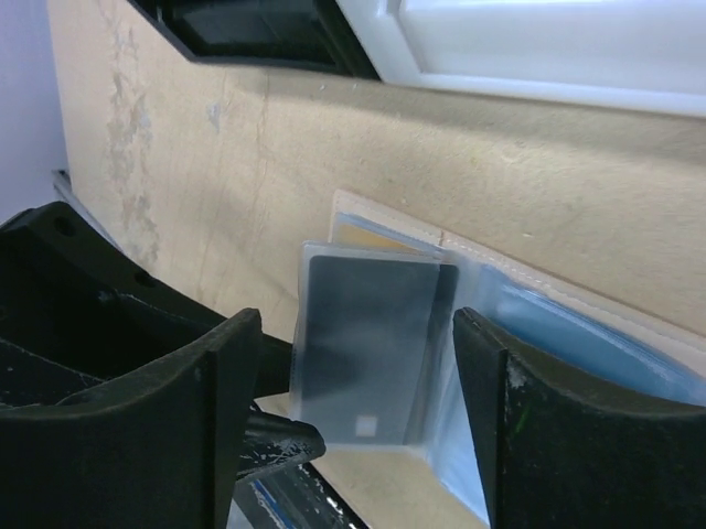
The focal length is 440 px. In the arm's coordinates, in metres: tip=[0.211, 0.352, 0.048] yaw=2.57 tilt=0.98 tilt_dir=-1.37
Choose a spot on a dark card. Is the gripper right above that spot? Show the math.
Dark card: pixel (370, 342)
Spot straight below the gripper: (357, 316)
Offset right in the picture ≈ 0.004 m
Offset up in the picture ≈ -0.009 m
Picture right, in the arm's axes = (cos(yaw), sin(yaw)) = (cos(2.57), sin(2.57)) = (-0.841, 0.541)
Picture up, in the arm's axes = (-sin(yaw), cos(yaw)) = (-0.541, -0.841)
Move = offset right · picture right + offset up · picture up = 0.004 · (-0.841, 0.541) + (-0.009) · (-0.541, -0.841) = (0.002, 0.010) m
Target = tip + move = (0.211, 0.352) + (0.002, 0.010) = (0.213, 0.362) m
Length of the move = √(0.002² + 0.010²) = 0.010 m
Lined up (within 0.02 m)? 0.010 < 0.02, so yes
